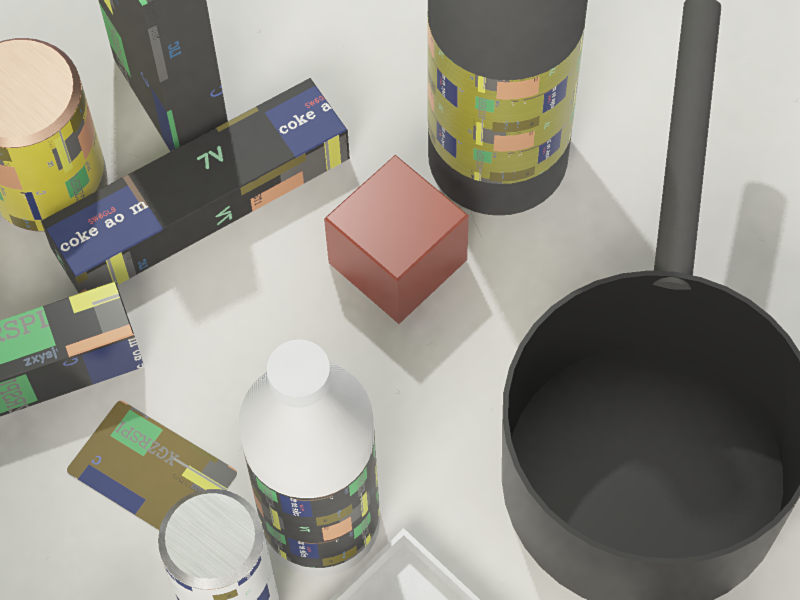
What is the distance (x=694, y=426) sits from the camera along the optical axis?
45.42 inches

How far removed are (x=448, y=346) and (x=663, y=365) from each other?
12.8 cm

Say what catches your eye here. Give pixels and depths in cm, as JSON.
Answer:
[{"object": "can", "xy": [216, 549], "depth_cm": 98.8}, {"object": "cube", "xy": [397, 238], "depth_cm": 114.8}]

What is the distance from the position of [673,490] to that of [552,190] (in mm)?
206

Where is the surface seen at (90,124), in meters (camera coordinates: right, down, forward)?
(-0.183, -0.104, 1.173)

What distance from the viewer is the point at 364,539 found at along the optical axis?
1.101 m

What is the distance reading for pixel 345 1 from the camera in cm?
129.2

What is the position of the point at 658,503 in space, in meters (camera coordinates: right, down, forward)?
(0.148, 0.116, 1.133)

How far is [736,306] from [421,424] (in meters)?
0.198

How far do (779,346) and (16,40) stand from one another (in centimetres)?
47.0

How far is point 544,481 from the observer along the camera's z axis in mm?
1140

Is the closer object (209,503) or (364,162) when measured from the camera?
(209,503)

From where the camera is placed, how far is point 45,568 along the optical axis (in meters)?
1.126

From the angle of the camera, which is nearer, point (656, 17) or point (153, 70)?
point (153, 70)

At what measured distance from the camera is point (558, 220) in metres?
1.219

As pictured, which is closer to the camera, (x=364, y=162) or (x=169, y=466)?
(x=169, y=466)

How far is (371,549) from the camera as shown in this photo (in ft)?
3.700

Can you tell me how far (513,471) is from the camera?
1057 millimetres
